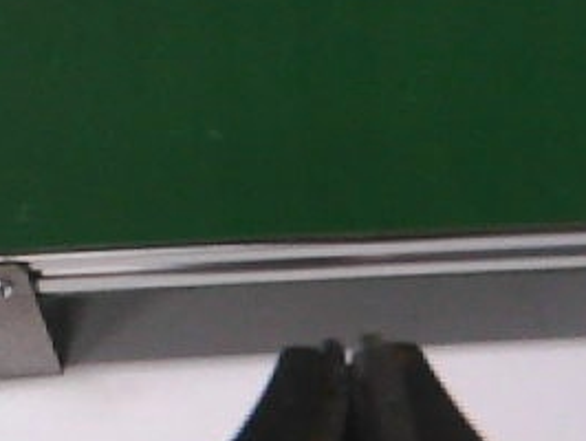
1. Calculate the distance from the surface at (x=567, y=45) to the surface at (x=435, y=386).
Measured in 3D, the distance from the surface at (x=567, y=45) to the surface at (x=435, y=386) is 26.6 cm.
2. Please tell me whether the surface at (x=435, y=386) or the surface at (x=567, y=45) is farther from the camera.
Between the surface at (x=435, y=386) and the surface at (x=567, y=45), the greater distance from the camera belongs to the surface at (x=567, y=45).
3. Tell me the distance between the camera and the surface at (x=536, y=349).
The photo places the surface at (x=536, y=349) at a depth of 37.0 cm.
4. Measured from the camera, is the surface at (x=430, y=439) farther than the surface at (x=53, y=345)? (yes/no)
No
